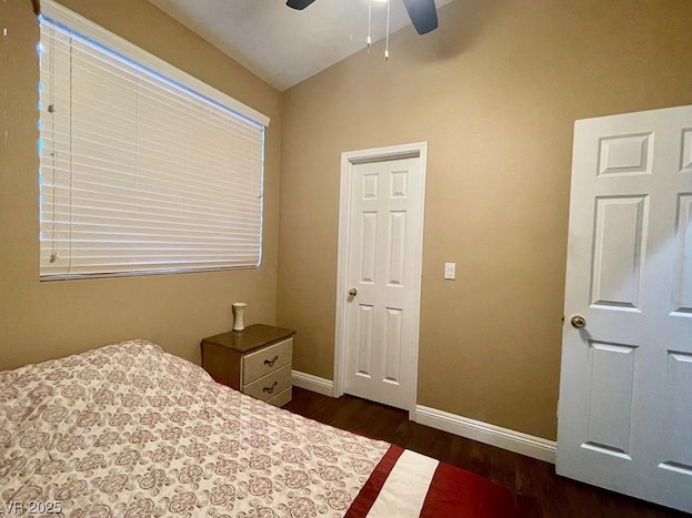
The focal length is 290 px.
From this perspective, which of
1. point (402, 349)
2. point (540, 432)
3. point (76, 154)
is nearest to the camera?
point (76, 154)

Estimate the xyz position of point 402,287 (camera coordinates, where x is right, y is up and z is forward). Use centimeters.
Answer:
(45, -23, 235)

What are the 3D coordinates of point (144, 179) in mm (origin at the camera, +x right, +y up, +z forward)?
(-1196, 477, 1747)

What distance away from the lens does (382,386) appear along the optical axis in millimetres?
2452

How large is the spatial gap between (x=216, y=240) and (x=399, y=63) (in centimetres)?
195

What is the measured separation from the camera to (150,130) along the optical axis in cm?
176

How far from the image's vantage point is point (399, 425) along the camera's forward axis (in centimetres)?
220

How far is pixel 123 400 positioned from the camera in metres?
1.23

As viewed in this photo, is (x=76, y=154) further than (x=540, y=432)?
No

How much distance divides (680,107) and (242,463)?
253cm

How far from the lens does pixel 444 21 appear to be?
6.82ft

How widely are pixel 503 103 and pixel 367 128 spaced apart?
0.98 metres

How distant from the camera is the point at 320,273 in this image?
2629 mm

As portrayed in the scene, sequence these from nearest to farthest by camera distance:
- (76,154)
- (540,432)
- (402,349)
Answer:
(76,154)
(540,432)
(402,349)

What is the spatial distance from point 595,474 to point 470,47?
2728mm

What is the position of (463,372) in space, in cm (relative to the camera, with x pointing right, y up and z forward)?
(83, -79, 208)

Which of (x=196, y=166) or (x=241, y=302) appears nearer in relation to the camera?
(x=196, y=166)

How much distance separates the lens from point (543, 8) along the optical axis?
181 centimetres

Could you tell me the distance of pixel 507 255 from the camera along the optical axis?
6.34ft

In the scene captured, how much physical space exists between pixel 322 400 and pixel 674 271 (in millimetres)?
2404

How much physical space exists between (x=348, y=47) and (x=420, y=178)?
48.5 inches

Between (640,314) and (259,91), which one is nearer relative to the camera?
(640,314)

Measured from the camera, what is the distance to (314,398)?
255 centimetres
